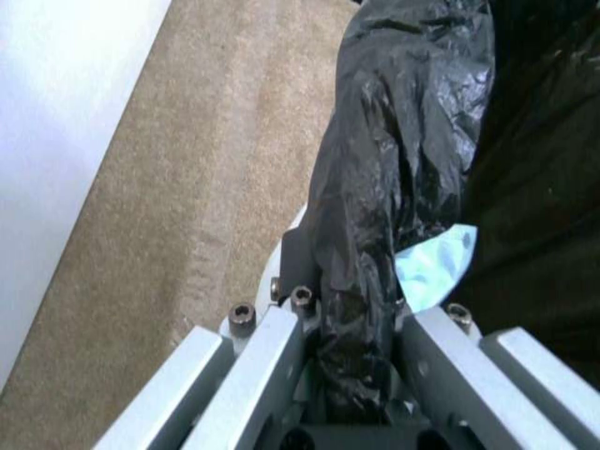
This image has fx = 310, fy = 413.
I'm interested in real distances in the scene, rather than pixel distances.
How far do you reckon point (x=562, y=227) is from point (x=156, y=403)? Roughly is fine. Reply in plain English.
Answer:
Around 0.22 meters, point to point.
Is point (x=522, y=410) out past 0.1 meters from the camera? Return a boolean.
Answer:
false
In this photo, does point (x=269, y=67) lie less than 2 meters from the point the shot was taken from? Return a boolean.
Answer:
true
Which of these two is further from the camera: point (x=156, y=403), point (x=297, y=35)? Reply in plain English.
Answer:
Point (x=297, y=35) sits farther back.
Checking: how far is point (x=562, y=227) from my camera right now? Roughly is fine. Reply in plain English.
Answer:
I'd estimate 0.18 meters.
